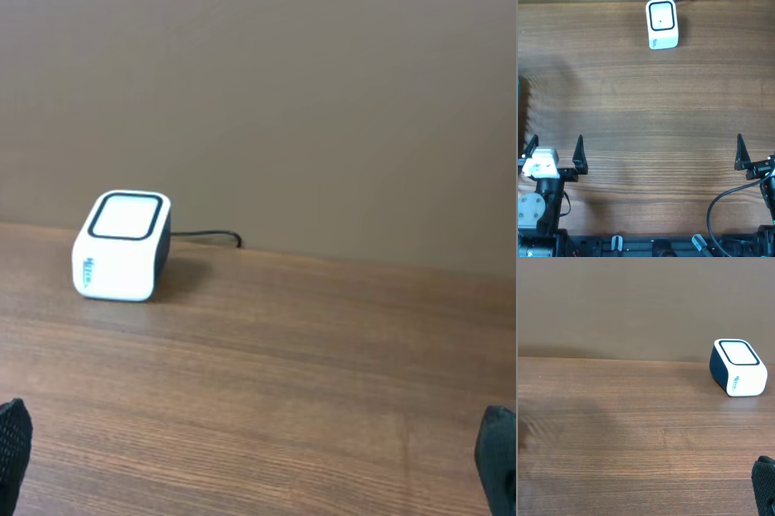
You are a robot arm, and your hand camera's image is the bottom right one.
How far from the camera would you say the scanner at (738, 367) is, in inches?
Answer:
18.5 in
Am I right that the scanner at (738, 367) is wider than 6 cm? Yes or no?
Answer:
yes
